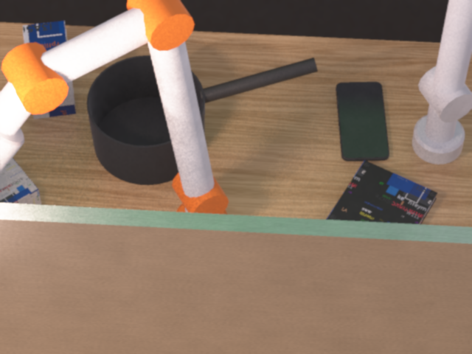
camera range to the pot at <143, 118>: 2.18 m
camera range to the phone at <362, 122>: 2.17 m
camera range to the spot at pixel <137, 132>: 2.16 m
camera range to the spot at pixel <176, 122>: 1.81 m
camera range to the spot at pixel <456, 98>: 2.01 m
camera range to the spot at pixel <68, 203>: 2.09 m
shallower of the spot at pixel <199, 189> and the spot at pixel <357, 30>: the spot at pixel <199, 189>
